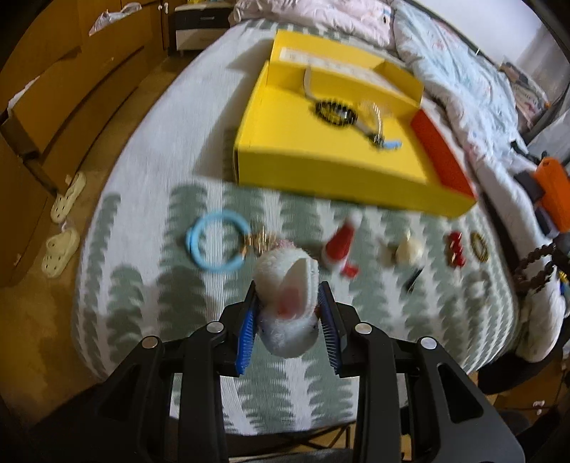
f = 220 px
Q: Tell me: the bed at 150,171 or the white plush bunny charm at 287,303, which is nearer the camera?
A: The white plush bunny charm is in front.
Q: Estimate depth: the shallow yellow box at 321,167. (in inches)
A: It's about 8.2 inches away.
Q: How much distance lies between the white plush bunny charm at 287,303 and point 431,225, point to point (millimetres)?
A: approx 268 millimetres
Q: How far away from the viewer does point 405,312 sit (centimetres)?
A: About 21.8 centimetres.
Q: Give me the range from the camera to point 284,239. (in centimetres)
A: That's 22.8 centimetres.
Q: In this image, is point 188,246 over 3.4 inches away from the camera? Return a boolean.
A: True
